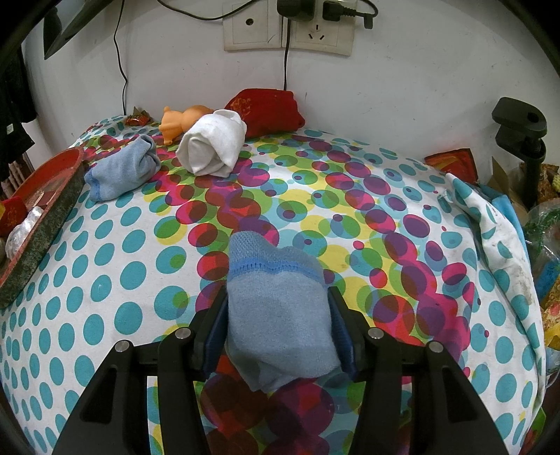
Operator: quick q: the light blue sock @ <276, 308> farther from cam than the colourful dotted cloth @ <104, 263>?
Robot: No
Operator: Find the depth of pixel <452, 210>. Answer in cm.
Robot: 17.9 cm
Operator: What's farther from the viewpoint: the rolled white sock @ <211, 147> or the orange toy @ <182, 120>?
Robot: The orange toy
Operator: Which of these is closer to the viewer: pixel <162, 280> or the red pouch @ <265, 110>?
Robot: Pixel <162, 280>
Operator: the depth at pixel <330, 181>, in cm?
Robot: 19.8 cm
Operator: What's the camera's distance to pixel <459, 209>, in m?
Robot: 0.177 m
